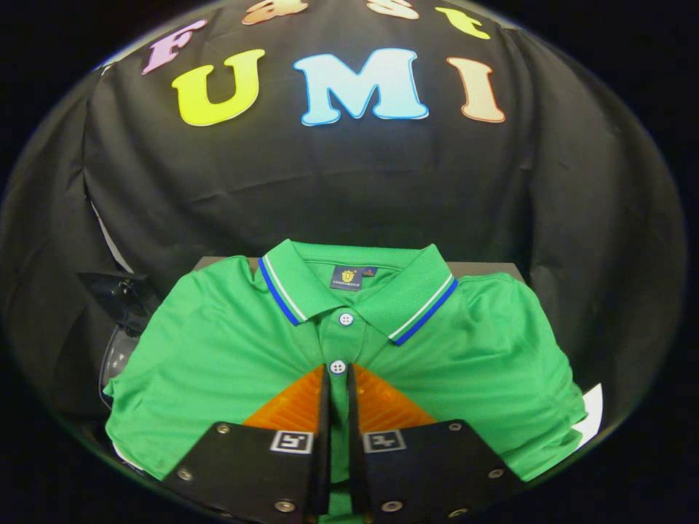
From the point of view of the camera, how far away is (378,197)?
707mm

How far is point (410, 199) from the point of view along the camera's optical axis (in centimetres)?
70.7

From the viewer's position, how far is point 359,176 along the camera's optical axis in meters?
0.666

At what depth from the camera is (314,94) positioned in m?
0.508

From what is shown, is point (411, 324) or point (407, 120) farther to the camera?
point (407, 120)

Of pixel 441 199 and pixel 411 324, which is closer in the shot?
pixel 411 324

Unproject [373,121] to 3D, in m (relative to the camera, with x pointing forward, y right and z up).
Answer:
(0.561, 0.070, 0.454)

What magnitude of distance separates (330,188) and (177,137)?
56.7cm

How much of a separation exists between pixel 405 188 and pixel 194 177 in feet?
2.214

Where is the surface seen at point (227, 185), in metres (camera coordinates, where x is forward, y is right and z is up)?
(0.648, -0.381, 0.279)

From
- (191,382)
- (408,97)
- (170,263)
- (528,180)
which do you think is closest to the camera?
(191,382)

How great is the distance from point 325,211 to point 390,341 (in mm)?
626

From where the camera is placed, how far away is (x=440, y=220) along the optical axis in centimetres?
75.3

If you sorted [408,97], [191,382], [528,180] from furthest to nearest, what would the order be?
[528,180]
[408,97]
[191,382]

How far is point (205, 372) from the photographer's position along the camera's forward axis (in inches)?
5.75

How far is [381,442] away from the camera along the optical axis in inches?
2.35

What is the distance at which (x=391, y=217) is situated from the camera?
74.8 centimetres

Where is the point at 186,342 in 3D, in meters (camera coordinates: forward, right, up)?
(0.168, -0.148, -0.082)

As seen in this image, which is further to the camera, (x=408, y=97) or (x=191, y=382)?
(x=408, y=97)

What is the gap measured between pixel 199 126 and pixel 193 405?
81.2cm

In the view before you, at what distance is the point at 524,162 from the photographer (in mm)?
566

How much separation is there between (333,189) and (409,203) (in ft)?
0.788

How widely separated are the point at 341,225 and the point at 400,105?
476mm
